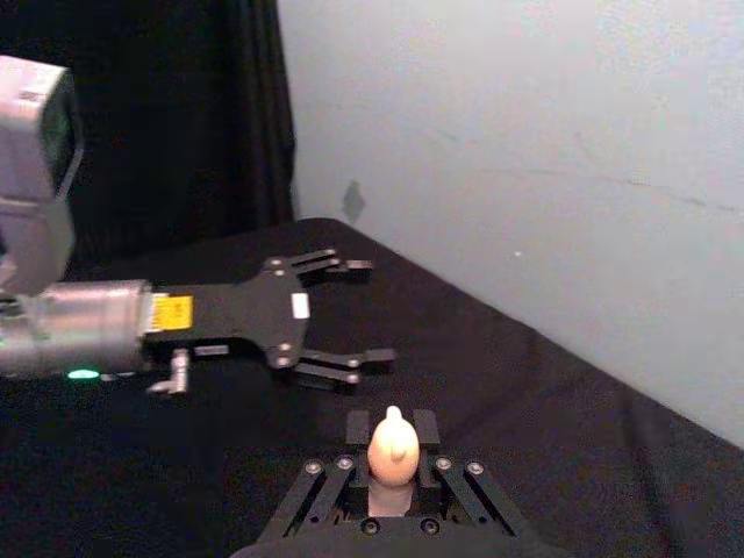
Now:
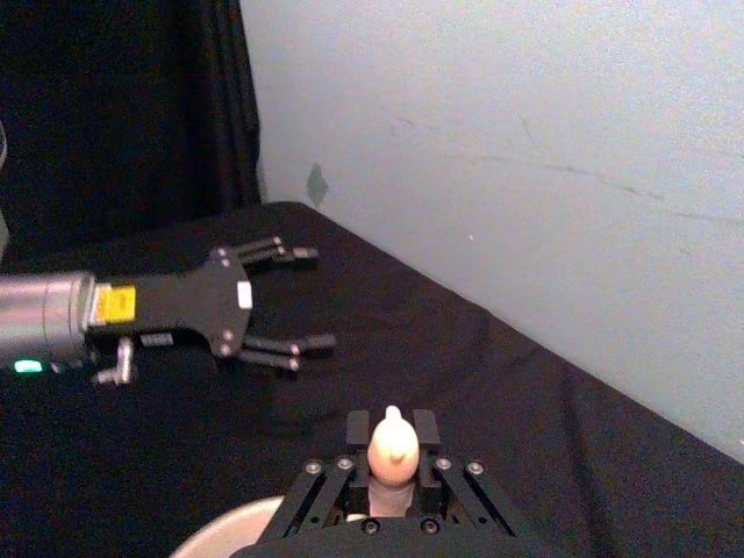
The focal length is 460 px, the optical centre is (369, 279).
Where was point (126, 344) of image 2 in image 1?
[181, 354]
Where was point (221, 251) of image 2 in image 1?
[275, 261]
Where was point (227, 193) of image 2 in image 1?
[261, 210]
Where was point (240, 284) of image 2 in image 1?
[295, 295]
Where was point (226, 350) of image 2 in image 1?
[283, 361]
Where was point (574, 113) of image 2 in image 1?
[635, 123]
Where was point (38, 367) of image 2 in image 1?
[94, 376]
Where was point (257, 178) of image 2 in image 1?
[291, 195]
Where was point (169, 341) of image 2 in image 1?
[224, 351]
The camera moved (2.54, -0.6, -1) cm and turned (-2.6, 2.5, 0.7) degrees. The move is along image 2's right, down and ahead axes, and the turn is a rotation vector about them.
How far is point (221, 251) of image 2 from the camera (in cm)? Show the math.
Match in image 1: (275, 261)
Lens distortion: small
Without the rotation = (275, 261) rotated by (2.6, -2.5, -0.7) degrees = (253, 241)
Disparity in x = 253 - 221 = 32 px
Pixels from centre = 253 - 369 = -116 px
Depth = (focal length * move right - pixels from centre * move ahead) / disparity = (460 * 2.54 - (-116) * (-1)) / 32 = (1168.4 - 116) / 32 = 1052.4 / 32 = 32.9 cm
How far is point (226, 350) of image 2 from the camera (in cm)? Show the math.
Match in image 1: (283, 361)
Lens distortion: small
Without the rotation = (283, 361) rotated by (2.6, -2.5, -0.7) degrees = (264, 341)
Disparity in x = 264 - 226 = 38 px
Pixels from centre = 264 - 369 = -105 px
Depth = (focal length * move right - pixels from centre * move ahead) / disparity = (460 * 2.54 - (-105) * (-1)) / 38 = (1168.4 - 105) / 38 = 1063.4 / 38 = 28.0 cm
